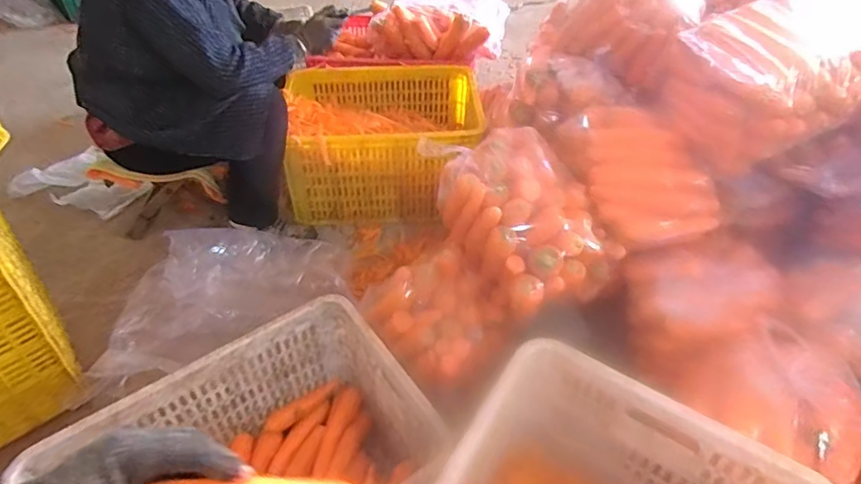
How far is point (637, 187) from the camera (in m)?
0.949
